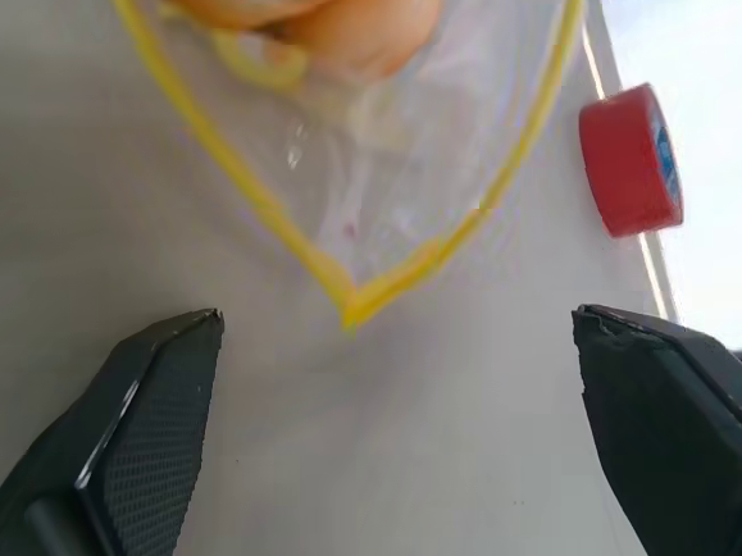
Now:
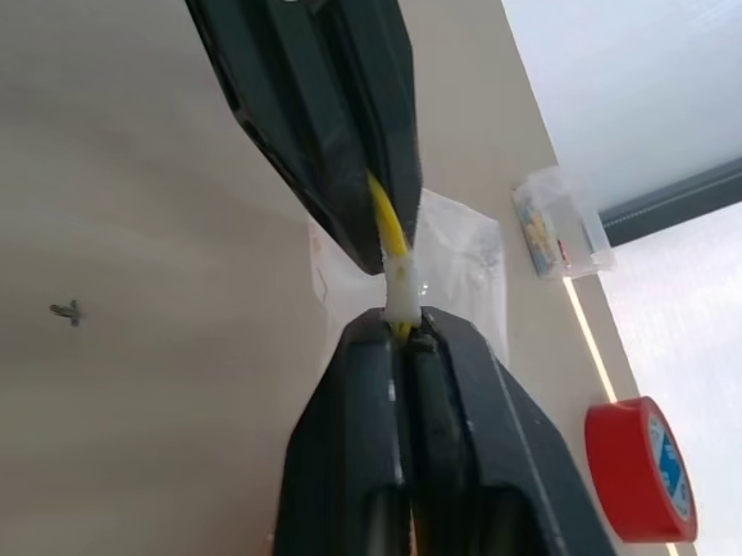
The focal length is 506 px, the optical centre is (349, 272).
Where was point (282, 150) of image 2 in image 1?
moved
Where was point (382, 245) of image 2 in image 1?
moved
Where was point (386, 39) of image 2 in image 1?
out of view
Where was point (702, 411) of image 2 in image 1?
[683, 148]
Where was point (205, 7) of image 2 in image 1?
out of view
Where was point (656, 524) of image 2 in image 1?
[645, 210]
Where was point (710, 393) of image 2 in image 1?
[694, 128]
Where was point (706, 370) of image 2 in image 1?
[694, 104]
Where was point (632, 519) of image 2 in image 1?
[621, 211]
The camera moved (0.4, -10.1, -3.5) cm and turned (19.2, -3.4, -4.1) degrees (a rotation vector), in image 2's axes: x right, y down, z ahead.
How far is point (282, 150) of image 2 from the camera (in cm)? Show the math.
In image 1: it moved, so can't triangulate
Depth ~ 8.4 cm
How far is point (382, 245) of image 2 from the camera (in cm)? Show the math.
In image 1: it moved, so can't triangulate
Depth ~ 9.4 cm
